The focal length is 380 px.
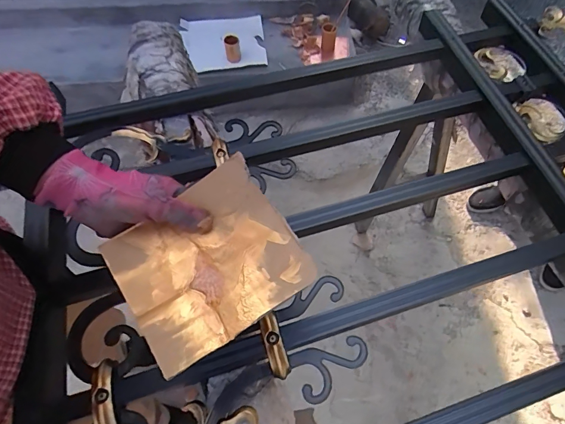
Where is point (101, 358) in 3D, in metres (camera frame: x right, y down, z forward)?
(-0.199, 0.163, 0.440)

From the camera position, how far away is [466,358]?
1071mm

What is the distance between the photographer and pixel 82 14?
1443 mm

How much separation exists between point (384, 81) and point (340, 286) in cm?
130.4

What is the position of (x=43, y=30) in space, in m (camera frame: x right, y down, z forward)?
(-0.824, -0.630, 1.400)

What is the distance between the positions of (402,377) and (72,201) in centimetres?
101.8

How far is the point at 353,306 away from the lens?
1.428ft

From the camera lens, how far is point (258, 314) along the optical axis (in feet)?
1.105

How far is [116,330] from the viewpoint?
1.497ft

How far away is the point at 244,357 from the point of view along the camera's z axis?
0.429 metres

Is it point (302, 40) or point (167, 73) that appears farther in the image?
point (302, 40)

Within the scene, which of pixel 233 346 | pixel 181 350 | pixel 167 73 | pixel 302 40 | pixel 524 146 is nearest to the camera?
pixel 181 350

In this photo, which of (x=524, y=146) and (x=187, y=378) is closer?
(x=187, y=378)

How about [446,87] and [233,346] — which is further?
[446,87]

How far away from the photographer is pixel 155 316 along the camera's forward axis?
0.334 m

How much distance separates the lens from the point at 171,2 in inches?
58.35

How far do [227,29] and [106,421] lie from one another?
4.353 ft

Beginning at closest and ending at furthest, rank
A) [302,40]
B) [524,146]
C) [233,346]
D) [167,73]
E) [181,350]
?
[181,350]
[233,346]
[524,146]
[167,73]
[302,40]

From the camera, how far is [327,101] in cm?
152.7

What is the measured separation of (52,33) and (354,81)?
1.093 m

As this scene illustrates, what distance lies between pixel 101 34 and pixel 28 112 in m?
1.326

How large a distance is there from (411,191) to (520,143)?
0.203 m

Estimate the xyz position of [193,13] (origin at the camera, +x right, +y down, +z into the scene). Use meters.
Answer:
(-0.328, -0.738, 1.449)
